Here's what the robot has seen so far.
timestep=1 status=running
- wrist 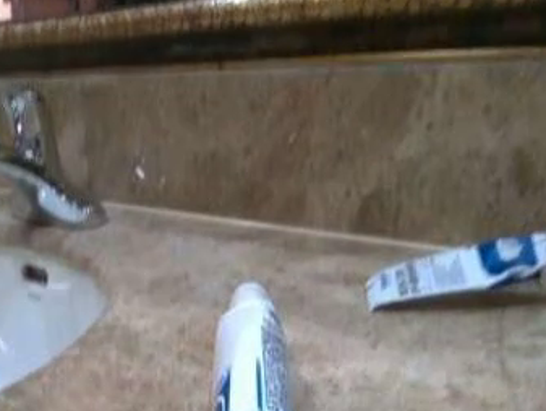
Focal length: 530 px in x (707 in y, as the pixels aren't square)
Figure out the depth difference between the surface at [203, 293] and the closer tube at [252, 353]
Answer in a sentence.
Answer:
Subtracting the depth of the tube at [252, 353] from that of the surface at [203, 293] gives 191 millimeters.
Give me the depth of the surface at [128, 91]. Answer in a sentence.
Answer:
The distance between the lens and the surface at [128, 91] is 627 millimeters.
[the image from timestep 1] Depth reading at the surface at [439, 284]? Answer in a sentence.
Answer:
The estimated depth of the surface at [439, 284] from the camera is 382 millimeters.
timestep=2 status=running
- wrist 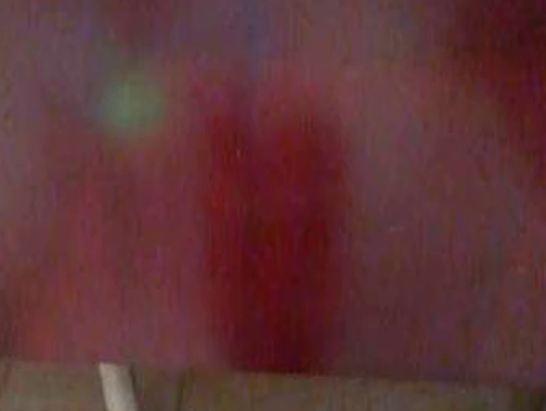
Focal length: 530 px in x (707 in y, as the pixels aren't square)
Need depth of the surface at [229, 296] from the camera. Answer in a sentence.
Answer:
The estimated depth of the surface at [229, 296] from the camera is 560 millimeters.
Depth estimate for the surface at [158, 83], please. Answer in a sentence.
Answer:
In this image, the depth of the surface at [158, 83] is roughly 454 millimeters.
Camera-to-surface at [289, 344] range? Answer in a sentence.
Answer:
The distance between the lens and the surface at [289, 344] is 588 millimeters.
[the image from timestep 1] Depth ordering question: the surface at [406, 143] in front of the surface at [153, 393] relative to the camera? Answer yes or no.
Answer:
no
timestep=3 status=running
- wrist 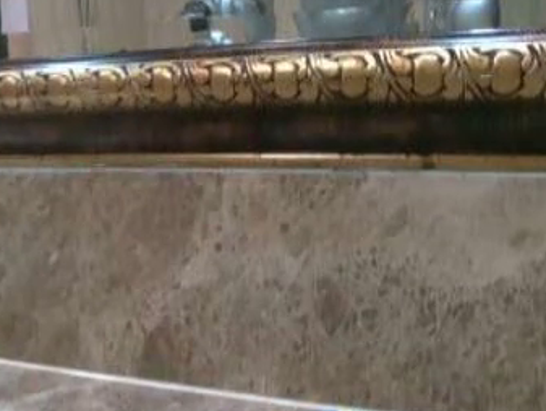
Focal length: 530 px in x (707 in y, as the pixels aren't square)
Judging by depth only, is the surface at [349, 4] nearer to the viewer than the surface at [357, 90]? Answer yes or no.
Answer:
no
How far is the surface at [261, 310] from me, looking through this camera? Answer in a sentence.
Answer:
Looking through the camera, the surface at [261, 310] is about 346 millimeters away.
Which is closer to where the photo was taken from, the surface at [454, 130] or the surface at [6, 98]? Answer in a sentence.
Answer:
Between the surface at [454, 130] and the surface at [6, 98], the one more in the foreground is the surface at [454, 130].
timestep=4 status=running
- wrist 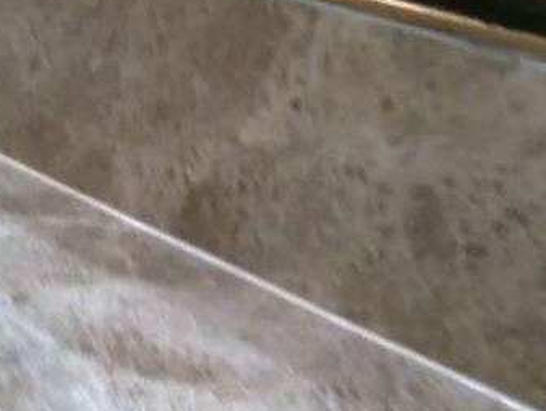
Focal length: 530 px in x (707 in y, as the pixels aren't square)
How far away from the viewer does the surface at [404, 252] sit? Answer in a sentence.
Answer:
The distance from the camera to the surface at [404, 252] comes out to 266 millimeters.
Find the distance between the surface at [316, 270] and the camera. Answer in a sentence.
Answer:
From the viewpoint of this photo, the surface at [316, 270] is 286 millimeters away.
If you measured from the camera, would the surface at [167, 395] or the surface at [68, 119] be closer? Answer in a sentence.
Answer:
In this photo, of the surface at [167, 395] and the surface at [68, 119], the one closer to the camera is the surface at [167, 395].
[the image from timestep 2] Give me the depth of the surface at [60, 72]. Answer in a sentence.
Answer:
The surface at [60, 72] sits 447 millimeters from the camera.
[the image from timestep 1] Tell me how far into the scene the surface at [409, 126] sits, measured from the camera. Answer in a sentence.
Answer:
The camera is separated from the surface at [409, 126] by 485 millimeters.
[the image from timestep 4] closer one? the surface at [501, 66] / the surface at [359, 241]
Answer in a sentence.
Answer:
Comparing the surface at [501, 66] with the surface at [359, 241], the nearer to the camera is the surface at [501, 66].
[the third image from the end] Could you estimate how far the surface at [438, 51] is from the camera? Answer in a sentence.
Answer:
The surface at [438, 51] has a depth from the camera of 444 millimeters.
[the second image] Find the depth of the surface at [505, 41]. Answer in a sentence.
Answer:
From where the picture was taken, the surface at [505, 41] is about 443 millimeters away.
